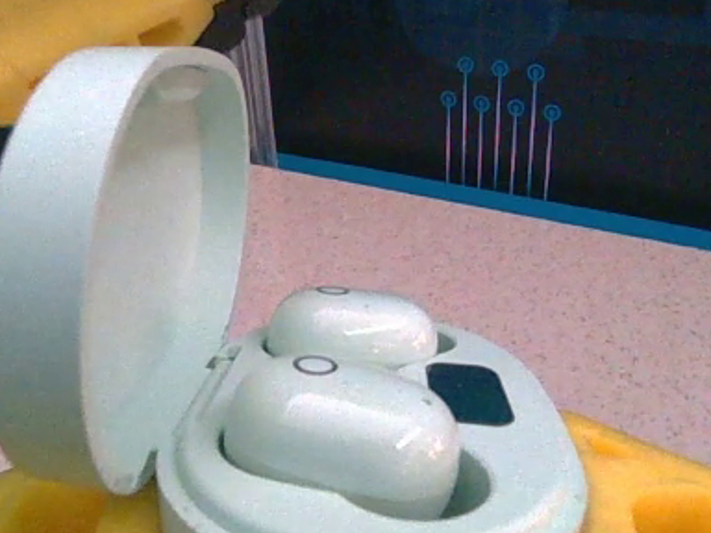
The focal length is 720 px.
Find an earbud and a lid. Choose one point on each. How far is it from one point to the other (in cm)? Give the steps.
Earbud: pixel (363, 433), depth ≈ 6.3 cm
Lid: pixel (84, 260), depth ≈ 5.5 cm
Offset across the image ≈ 2.7 cm
Depth offset = 6.3 - 5.5 = 0.8 cm
Straight-line distance = sqrt(offset across the image^2 + depth offset^2) = sqrt(2.7^2 + 0.8^2) = 2.8 cm
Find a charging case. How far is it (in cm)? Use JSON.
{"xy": [78, 213], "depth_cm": 5.6}
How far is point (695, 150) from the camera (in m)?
0.655
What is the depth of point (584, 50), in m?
0.669
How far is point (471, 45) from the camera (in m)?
0.721
